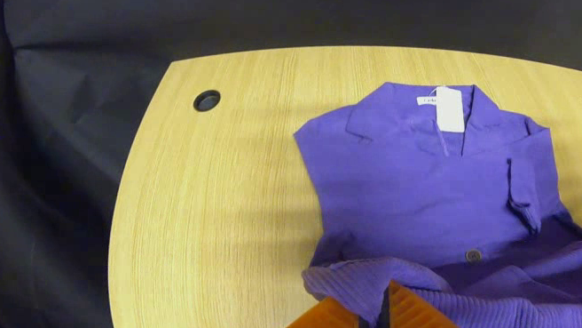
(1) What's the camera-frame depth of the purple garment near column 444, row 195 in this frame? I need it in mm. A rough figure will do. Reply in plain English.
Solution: Estimated at 354 millimetres.
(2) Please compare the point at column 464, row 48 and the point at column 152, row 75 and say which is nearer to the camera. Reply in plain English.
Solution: The point at column 464, row 48 sits closer.
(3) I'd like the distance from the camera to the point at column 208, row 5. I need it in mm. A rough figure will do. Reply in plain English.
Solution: That's 415 millimetres.
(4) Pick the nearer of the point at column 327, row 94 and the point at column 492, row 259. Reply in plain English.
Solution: It looks like the point at column 492, row 259 is nearer.
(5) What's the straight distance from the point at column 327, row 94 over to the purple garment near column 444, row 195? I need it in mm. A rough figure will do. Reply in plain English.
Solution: Around 281 millimetres, point to point.
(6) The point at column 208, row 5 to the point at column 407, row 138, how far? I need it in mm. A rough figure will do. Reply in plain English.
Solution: Looks like 433 millimetres.
